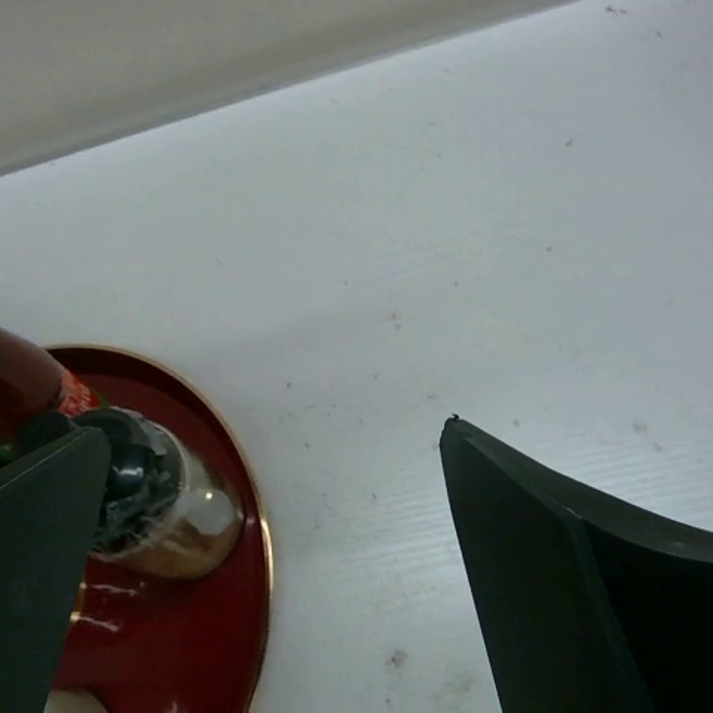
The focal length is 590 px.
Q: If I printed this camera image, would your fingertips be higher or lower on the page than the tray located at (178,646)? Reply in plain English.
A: The fingertips are higher in the camera image.
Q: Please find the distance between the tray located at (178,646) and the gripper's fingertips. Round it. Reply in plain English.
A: From the fingertips, the distance to the tray located at (178,646) comes to 8in.
